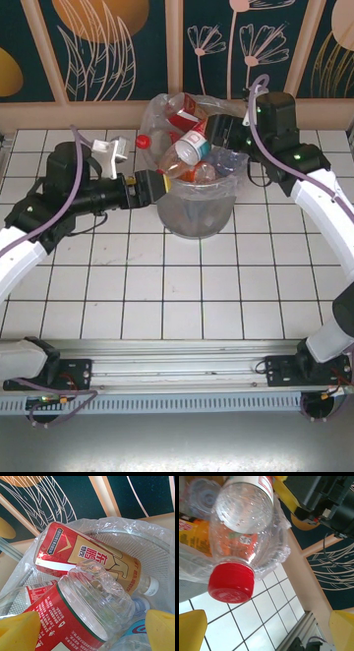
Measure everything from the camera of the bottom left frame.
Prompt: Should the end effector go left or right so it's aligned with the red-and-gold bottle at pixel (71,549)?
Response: For the red-and-gold bottle at pixel (71,549), it's left.

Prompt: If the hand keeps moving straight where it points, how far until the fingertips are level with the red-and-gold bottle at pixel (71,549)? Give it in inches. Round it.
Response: 4 inches.

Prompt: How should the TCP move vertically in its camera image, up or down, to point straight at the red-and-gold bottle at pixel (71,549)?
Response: Up.

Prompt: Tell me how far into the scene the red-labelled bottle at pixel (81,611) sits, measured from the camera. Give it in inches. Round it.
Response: 4 inches.

